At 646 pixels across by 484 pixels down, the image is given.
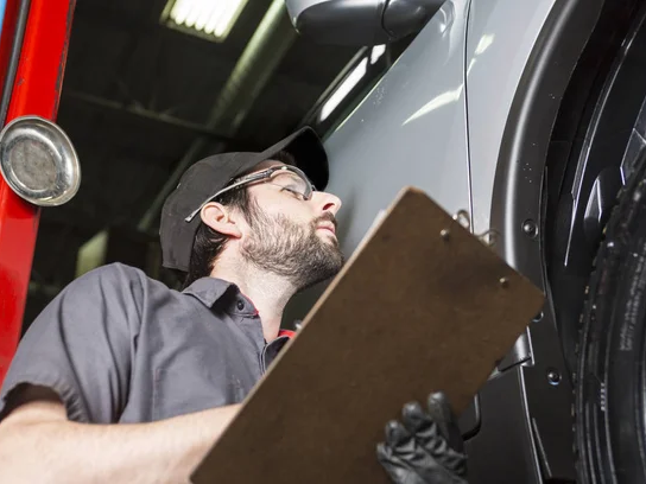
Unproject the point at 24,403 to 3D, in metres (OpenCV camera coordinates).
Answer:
(-0.43, 0.23, 1.13)

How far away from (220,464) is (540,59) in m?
0.75

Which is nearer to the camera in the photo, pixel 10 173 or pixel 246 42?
pixel 10 173

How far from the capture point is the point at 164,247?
81.9 inches

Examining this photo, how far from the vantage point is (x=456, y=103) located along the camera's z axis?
1331 mm

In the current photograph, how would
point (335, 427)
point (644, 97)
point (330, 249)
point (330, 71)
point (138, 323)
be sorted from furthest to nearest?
1. point (330, 71)
2. point (330, 249)
3. point (138, 323)
4. point (644, 97)
5. point (335, 427)

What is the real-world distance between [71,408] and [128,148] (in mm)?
1935

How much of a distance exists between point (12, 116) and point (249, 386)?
71 centimetres

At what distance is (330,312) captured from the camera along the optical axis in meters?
0.90

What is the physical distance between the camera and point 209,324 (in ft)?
4.83

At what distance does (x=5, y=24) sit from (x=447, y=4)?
883 millimetres

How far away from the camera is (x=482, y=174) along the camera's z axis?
1218 mm

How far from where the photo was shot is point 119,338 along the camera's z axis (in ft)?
4.21

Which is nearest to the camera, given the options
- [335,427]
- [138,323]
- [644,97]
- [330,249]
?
[335,427]

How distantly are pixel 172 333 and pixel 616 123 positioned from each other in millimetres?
786

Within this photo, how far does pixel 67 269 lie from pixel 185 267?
86.2 inches

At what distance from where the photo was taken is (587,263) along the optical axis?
1.18 metres

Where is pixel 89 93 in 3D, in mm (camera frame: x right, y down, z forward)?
(-826, -528, 2808)

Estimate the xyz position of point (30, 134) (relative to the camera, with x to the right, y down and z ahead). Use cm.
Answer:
(-56, -20, 151)

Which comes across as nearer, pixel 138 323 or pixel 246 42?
pixel 138 323

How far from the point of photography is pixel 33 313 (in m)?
4.01

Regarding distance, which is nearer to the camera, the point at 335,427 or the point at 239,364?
the point at 335,427

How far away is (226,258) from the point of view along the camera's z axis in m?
1.94
